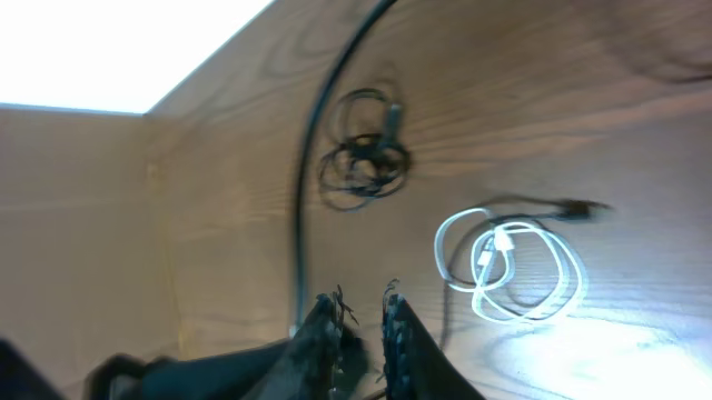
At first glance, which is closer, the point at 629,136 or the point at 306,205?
the point at 629,136

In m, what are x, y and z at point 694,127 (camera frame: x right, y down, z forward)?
(0.277, -0.057, 0.289)

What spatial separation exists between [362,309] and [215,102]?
503 millimetres

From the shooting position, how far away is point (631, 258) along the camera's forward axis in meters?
0.324

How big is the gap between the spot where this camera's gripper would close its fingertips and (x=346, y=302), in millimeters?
478

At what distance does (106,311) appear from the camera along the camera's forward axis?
2.709ft

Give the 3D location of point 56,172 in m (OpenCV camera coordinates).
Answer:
(-0.664, -0.057, 0.801)

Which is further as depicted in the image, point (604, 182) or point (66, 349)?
point (66, 349)

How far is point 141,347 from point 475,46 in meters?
0.958

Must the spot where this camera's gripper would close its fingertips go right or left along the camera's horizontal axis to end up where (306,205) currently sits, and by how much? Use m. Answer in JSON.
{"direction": "left", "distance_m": 0.075}

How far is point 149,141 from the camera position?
94.9 cm

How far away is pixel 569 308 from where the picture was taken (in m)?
0.361

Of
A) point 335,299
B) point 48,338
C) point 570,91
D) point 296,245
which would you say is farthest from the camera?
point 48,338

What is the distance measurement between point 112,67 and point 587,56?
806mm

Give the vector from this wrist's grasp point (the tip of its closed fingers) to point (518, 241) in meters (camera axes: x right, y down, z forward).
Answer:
(0.178, 0.012, 0.290)

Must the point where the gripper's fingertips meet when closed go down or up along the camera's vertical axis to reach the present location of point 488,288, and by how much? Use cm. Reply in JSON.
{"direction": "down", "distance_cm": 6.9}

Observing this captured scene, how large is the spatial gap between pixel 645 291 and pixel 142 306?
3.208 ft

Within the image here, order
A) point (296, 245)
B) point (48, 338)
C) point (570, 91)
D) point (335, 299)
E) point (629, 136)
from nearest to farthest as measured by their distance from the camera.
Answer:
point (629, 136) → point (570, 91) → point (335, 299) → point (296, 245) → point (48, 338)

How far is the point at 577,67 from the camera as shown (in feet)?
1.099

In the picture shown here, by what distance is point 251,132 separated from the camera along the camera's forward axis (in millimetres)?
663

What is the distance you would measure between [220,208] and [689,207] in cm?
72.1

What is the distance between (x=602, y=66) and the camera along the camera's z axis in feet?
1.060

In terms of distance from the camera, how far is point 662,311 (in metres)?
0.314

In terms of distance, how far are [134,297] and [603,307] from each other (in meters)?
0.946

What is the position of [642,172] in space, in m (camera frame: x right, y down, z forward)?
(0.254, -0.022, 0.313)

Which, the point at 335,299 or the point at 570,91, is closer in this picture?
the point at 570,91

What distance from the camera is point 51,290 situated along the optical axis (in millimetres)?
761
